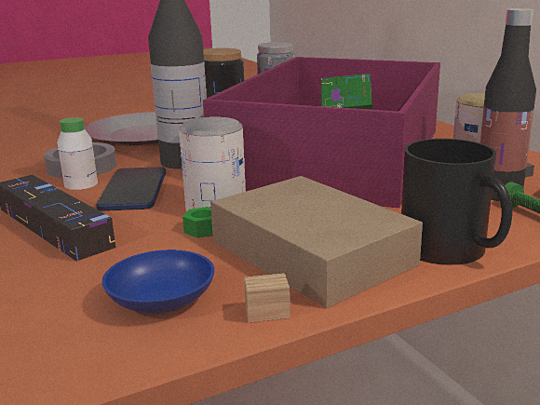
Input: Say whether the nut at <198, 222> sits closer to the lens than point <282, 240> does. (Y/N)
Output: N
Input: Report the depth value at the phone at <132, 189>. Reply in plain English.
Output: 0.834 m, roughly.
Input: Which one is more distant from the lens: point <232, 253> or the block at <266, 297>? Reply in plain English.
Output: Point <232, 253>, by depth.
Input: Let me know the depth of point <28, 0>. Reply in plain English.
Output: Somewhere near 1.879 m.
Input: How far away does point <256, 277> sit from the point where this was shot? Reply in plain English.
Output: I'd say 0.548 m.
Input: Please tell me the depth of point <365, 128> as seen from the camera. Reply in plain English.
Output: The depth is 0.748 m.
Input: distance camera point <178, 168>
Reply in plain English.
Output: Maybe 0.935 m.
